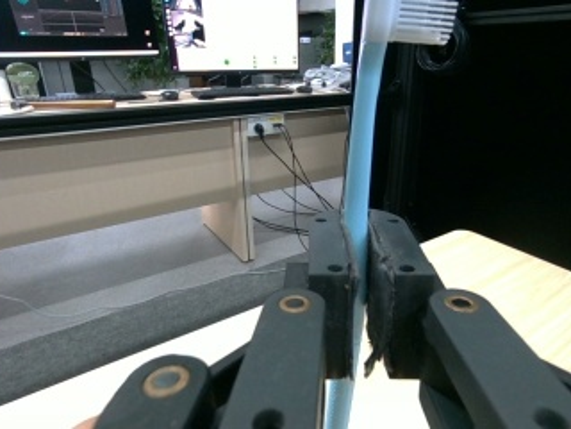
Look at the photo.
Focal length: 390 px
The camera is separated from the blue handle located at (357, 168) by 4 inches.
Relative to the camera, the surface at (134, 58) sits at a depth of 69 inches.
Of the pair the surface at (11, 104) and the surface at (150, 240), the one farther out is the surface at (150, 240).
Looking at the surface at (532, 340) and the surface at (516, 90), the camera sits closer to the surface at (532, 340).
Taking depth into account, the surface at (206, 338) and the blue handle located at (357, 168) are 15 inches apart.
